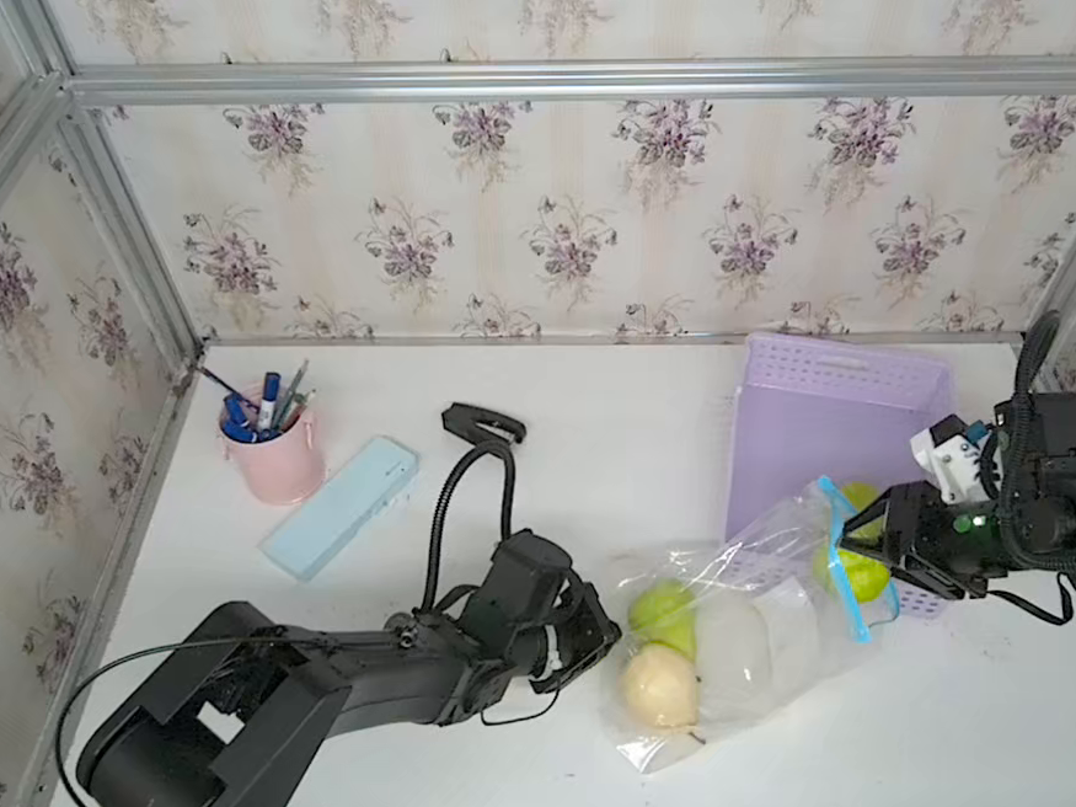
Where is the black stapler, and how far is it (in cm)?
(465, 422), 111.7 cm
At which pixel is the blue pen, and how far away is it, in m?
(272, 381), 1.017 m
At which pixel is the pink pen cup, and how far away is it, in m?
(289, 466), 1.028 m
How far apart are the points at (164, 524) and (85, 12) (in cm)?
54.9
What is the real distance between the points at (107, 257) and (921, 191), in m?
1.000
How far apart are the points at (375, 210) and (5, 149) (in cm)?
39.4
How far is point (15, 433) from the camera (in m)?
0.915
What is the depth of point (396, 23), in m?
0.944
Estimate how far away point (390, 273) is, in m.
1.190
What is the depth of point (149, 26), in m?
0.930
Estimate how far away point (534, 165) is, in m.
1.073
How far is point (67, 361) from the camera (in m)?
1.005
